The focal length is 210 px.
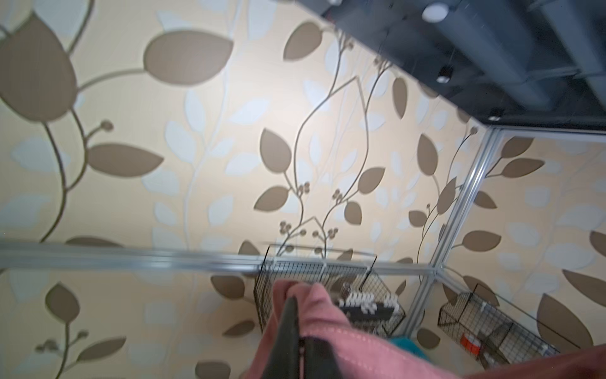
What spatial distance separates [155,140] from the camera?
0.40 meters

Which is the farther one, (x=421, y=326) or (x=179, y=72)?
(x=421, y=326)

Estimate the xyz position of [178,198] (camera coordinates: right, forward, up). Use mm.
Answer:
(-256, 438, -20)

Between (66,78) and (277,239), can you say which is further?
(277,239)

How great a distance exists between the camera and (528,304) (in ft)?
2.02

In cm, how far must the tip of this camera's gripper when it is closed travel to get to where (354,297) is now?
45.2

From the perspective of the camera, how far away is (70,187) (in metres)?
0.37

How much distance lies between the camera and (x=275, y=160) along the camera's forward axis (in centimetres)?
49.1

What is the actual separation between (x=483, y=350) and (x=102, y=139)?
106.9cm

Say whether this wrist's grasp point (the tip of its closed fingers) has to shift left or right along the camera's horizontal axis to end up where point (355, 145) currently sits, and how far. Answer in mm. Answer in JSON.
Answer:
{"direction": "right", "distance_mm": 141}

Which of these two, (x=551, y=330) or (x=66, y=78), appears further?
(x=551, y=330)

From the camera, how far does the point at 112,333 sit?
44.4 cm

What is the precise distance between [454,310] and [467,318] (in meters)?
0.04

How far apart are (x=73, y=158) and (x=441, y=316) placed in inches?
45.26

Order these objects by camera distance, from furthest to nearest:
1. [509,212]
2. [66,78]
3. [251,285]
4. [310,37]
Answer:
[509,212]
[251,285]
[310,37]
[66,78]

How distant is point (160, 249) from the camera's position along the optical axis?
0.45 metres

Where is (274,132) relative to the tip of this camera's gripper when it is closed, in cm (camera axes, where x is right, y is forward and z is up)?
(-6.2, 37.8, 16.8)

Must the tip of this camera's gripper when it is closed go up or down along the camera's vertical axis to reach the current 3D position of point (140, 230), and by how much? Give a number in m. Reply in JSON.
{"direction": "down", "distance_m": 0.028}

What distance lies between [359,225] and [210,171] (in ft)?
1.45

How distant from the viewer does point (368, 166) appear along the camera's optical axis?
0.60 metres

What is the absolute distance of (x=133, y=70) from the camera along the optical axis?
0.36 metres

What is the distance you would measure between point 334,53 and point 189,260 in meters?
0.54

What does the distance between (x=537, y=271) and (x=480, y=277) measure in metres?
0.15

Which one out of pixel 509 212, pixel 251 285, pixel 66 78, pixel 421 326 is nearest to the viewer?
pixel 66 78

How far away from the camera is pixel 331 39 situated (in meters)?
0.47

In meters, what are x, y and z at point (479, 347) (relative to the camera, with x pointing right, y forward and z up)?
(0.535, 0.633, -0.447)

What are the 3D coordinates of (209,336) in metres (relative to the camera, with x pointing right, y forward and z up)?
(-0.237, 0.540, -0.353)
